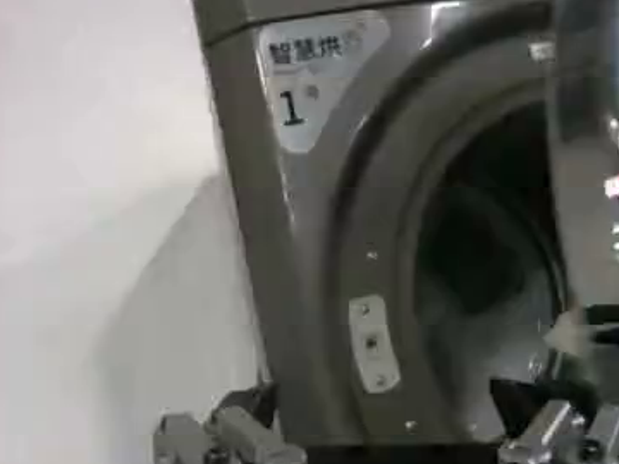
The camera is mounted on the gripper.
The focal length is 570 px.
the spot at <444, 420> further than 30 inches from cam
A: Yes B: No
B: No

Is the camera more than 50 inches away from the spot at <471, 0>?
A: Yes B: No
B: No

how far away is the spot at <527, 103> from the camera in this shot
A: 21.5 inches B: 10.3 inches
A: 21.5 inches

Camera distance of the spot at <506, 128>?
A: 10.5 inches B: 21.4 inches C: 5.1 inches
B: 21.4 inches

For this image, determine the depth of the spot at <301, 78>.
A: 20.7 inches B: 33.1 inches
A: 20.7 inches

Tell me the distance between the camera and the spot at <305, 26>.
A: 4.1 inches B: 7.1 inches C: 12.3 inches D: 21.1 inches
D: 21.1 inches

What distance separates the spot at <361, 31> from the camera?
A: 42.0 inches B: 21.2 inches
B: 21.2 inches

